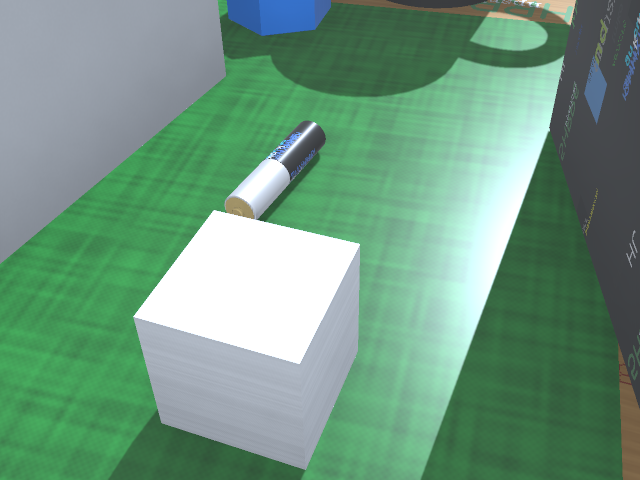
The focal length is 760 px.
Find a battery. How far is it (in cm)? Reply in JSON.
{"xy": [276, 171], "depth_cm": 22.3}
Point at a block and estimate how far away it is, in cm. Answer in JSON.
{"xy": [253, 335], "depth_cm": 14.2}
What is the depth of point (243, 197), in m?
0.213
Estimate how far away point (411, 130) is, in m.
0.255
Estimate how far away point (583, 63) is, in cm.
21.6
